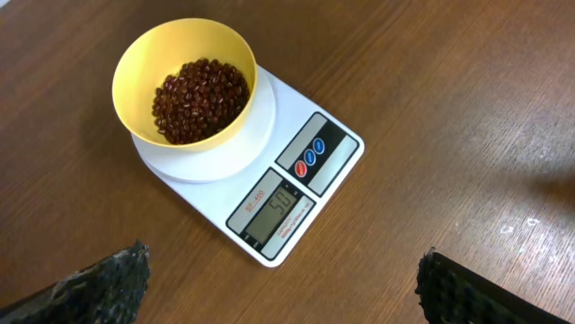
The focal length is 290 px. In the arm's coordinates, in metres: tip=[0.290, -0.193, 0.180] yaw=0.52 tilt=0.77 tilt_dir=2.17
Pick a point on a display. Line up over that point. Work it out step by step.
Display: pixel (276, 208)
Where the gripper would land: (301, 259)
Gap right in the picture ~ -0.023 m
Gap up in the picture ~ 0.045 m
Picture right, in the arm's axes = (cos(yaw), sin(yaw)) = (cos(0.52), sin(0.52)) = (0.868, 0.497)
Picture up, in the arm's axes = (-sin(yaw), cos(yaw)) = (-0.497, 0.868)
Move = gap right * picture right + gap up * picture up = -0.023 * (0.868, 0.497) + 0.045 * (-0.497, 0.868) = (-0.042, 0.028) m
New position = tip + move = (0.290, -0.193) + (-0.042, 0.028) = (0.248, -0.165) m
Length of the move = sqrt((-0.042)**2 + 0.028**2) = 0.050 m
Lined up before the move (within 0.02 m)? 0.050 >= 0.02, so no
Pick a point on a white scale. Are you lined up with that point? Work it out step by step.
White scale: pixel (260, 184)
Where the gripper would land: (301, 259)
Gap right in the picture ~ -0.037 m
Gap up in the picture ~ 0.067 m
Picture right, in the arm's axes = (cos(yaw), sin(yaw)) = (cos(0.52), sin(0.52)) = (0.868, 0.497)
Picture up, in the arm's axes = (-sin(yaw), cos(yaw)) = (-0.497, 0.868)
Move = gap right * picture right + gap up * picture up = -0.037 * (0.868, 0.497) + 0.067 * (-0.497, 0.868) = (-0.065, 0.040) m
New position = tip + move = (0.290, -0.193) + (-0.065, 0.040) = (0.225, -0.153) m
Length of the move = sqrt((-0.065)**2 + 0.040**2) = 0.076 m
Lined up (within 0.02 m)? 0.076 >= 0.02, so no
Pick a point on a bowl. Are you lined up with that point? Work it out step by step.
Bowl: pixel (189, 40)
Where the gripper would land: (301, 259)
Gap right in the picture ~ -0.101 m
Gap up in the picture ~ 0.190 m
Picture right, in the arm's axes = (cos(yaw), sin(yaw)) = (cos(0.52), sin(0.52)) = (0.868, 0.497)
Picture up, in the arm's axes = (-sin(yaw), cos(yaw)) = (-0.497, 0.868)
Move = gap right * picture right + gap up * picture up = -0.101 * (0.868, 0.497) + 0.190 * (-0.497, 0.868) = (-0.182, 0.115) m
New position = tip + move = (0.290, -0.193) + (-0.182, 0.115) = (0.108, -0.078) m
Length of the move = sqrt((-0.182)**2 + 0.115**2) = 0.215 m
Lined up (within 0.02 m)? 0.215 >= 0.02, so no
